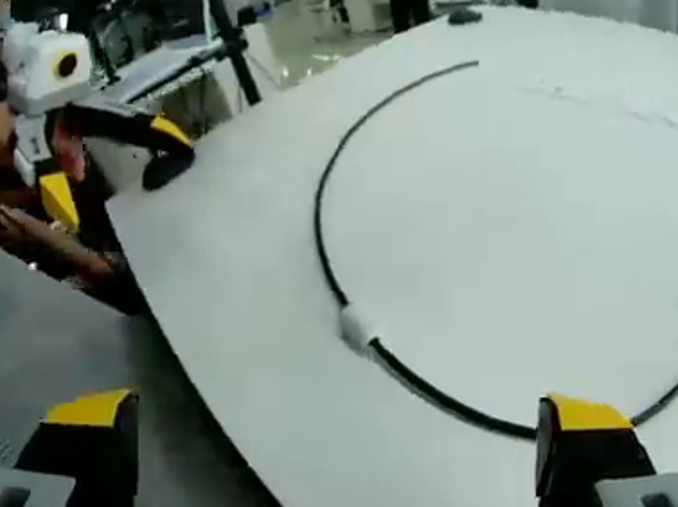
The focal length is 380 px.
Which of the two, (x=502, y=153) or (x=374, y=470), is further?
(x=502, y=153)

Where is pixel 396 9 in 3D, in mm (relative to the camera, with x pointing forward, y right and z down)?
(3002, 568, -2255)

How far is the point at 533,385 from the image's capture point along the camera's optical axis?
21.1 centimetres

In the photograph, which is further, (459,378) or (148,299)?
(148,299)

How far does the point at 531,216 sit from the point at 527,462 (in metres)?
0.220

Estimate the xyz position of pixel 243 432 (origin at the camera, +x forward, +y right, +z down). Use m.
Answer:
(0.233, -0.063, 0.123)

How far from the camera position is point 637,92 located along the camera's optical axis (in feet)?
1.454

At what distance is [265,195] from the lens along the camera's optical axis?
44.2cm

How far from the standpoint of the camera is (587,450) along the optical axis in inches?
2.68

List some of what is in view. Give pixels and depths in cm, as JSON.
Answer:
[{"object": "gland", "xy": [356, 328], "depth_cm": 27.7}]

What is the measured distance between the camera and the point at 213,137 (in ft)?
2.056

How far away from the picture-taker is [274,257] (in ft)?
1.171

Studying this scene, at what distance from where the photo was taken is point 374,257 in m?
0.328

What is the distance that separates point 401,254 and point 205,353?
0.601ft

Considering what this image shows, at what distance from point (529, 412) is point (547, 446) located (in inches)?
5.63

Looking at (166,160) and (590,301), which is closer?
(590,301)

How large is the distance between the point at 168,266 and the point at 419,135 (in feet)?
1.134

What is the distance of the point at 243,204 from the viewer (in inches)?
17.31
